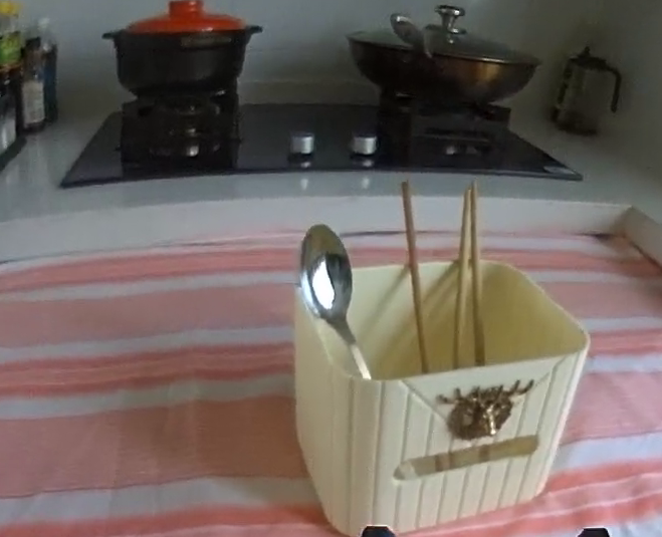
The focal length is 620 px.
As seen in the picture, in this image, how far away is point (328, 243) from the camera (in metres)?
0.402

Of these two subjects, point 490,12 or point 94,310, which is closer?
point 94,310

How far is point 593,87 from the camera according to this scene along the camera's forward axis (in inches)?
47.87

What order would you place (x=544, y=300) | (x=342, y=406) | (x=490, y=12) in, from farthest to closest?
(x=490, y=12) > (x=544, y=300) > (x=342, y=406)

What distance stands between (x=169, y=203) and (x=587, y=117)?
37.15 inches

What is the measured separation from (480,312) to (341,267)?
4.26 inches

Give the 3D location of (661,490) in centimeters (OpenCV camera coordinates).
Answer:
(24.5, 16.3, 39.4)

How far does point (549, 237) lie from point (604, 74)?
23.37 inches

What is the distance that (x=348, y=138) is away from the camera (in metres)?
0.992

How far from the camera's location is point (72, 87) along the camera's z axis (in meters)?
1.159

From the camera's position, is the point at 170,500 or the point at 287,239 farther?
the point at 287,239

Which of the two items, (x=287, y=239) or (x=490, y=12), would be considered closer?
(x=287, y=239)

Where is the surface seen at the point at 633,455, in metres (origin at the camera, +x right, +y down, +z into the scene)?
(0.235, 0.143, 0.427)

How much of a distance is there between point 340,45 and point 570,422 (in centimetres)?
99.4

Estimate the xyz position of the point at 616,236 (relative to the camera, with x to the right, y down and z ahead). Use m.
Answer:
(0.413, -0.058, 0.846)

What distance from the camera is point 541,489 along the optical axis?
1.287 feet

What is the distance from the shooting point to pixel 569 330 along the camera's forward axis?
14.69 inches

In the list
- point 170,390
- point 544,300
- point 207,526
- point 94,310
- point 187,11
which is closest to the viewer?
point 207,526

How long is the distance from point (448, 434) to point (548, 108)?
1205mm

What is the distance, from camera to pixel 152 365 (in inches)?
20.50

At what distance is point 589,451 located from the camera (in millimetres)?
433

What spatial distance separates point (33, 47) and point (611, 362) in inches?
42.78

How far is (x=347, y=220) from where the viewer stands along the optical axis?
764 millimetres
